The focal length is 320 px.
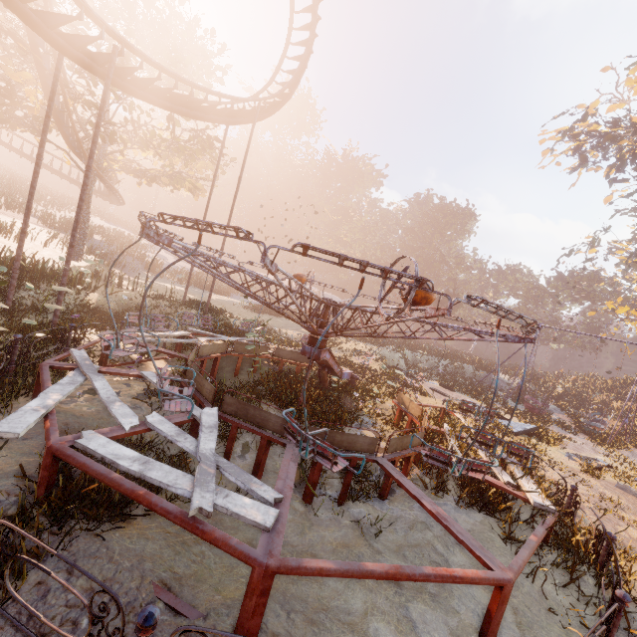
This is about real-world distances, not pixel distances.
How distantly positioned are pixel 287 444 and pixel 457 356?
108 ft

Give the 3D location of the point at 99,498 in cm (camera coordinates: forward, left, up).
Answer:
(425, 293, -240)

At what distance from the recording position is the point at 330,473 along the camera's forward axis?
6980 millimetres

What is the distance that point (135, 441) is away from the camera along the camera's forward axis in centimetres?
661

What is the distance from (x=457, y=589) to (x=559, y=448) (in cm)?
1359

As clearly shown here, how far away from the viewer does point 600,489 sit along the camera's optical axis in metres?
9.88

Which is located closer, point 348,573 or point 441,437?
point 348,573

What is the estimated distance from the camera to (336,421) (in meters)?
8.57

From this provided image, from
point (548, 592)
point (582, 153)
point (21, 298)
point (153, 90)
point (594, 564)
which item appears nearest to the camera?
point (548, 592)

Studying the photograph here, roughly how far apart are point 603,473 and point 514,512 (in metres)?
9.75

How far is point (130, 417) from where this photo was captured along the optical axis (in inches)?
204

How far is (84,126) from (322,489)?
86.7 ft

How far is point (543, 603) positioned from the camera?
4945 mm

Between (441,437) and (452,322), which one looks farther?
(452,322)

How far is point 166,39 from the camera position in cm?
2178

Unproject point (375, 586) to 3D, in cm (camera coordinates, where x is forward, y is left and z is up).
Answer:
(448, -81, -377)

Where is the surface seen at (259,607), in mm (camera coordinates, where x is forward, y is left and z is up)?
(3268, 608, -2966)

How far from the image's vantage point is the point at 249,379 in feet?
36.1

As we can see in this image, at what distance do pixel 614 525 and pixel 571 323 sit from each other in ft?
58.4

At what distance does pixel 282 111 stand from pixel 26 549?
2870 inches

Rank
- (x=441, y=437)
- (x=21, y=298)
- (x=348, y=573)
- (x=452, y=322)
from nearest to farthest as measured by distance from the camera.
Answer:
(x=348, y=573)
(x=441, y=437)
(x=21, y=298)
(x=452, y=322)

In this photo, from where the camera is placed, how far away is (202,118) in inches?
603

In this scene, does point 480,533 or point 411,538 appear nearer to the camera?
point 411,538
